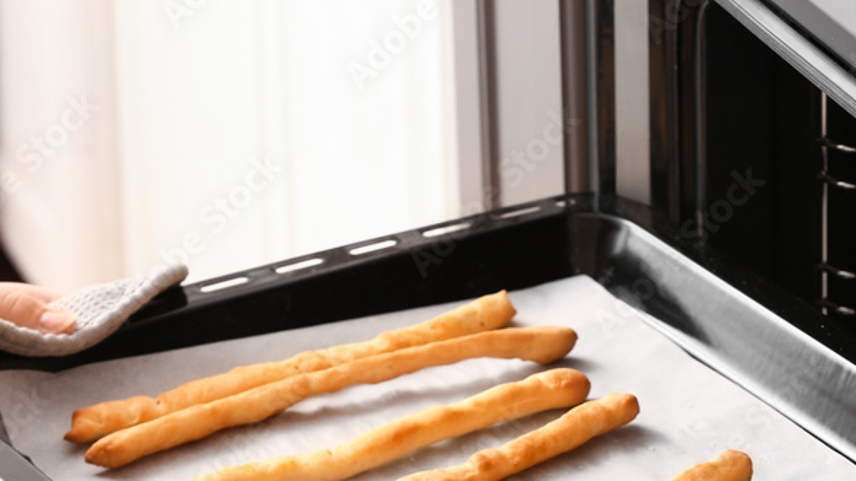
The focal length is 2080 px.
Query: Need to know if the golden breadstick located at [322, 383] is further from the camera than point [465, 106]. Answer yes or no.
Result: no
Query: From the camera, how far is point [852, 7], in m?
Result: 0.616
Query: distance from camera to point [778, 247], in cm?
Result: 91.2
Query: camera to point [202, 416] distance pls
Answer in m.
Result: 0.850
